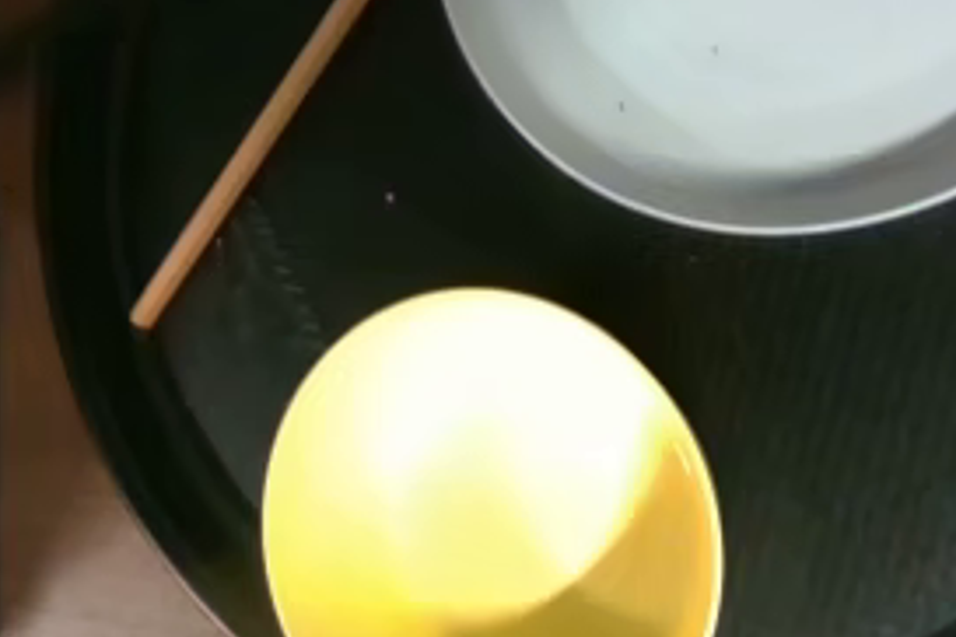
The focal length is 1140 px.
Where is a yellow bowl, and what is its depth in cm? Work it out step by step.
Location: (492, 512)
Edge pixels: (264, 544), (719, 544)
Apparent span = 719 - 264 = 455 px
Physical span ≈ 11.6 cm
Depth = focal length * physical span / apparent span = 1140 * 11.6 / 455 = 29.1 cm
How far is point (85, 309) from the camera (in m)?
0.383
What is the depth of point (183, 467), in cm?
37.2
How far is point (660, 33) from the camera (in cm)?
29.6
